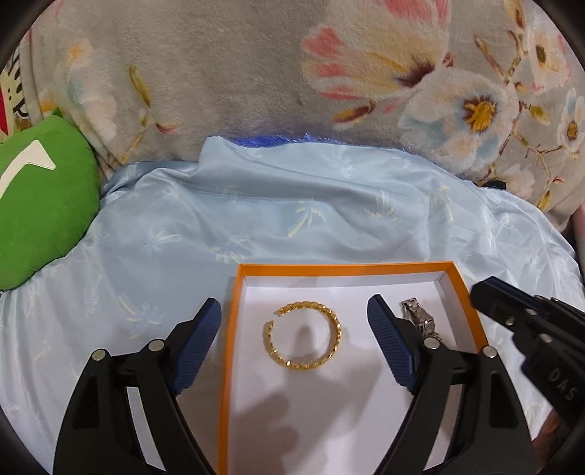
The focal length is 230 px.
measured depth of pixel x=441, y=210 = 22 centimeters
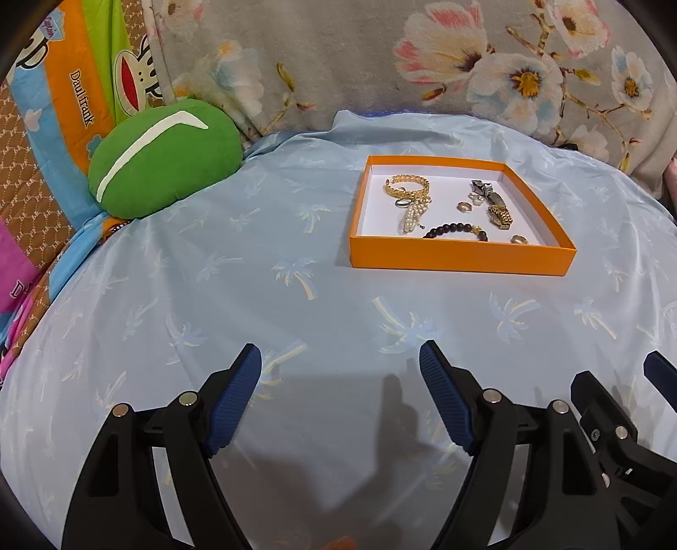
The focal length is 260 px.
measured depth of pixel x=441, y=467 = 10 centimeters
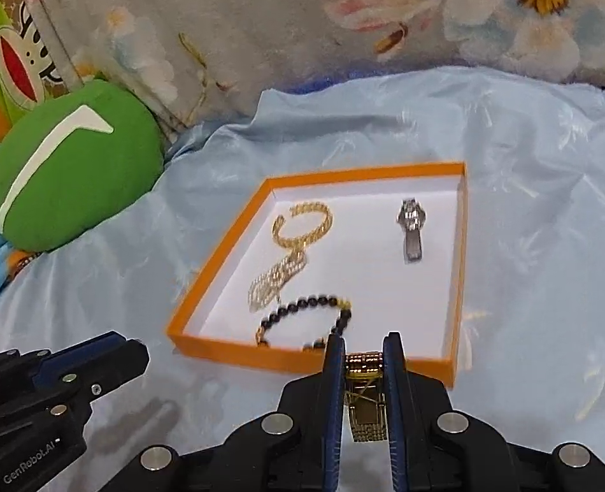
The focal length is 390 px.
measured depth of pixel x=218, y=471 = 6 centimeters
